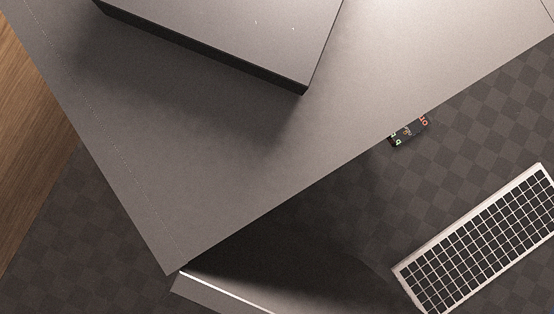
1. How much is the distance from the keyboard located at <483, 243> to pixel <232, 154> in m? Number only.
0.734
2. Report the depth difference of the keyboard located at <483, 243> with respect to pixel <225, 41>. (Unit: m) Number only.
0.607
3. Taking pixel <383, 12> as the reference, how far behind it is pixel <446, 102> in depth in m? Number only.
0.587
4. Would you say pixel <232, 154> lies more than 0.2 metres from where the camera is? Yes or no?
Yes
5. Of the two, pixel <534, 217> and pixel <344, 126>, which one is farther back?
pixel <534, 217>
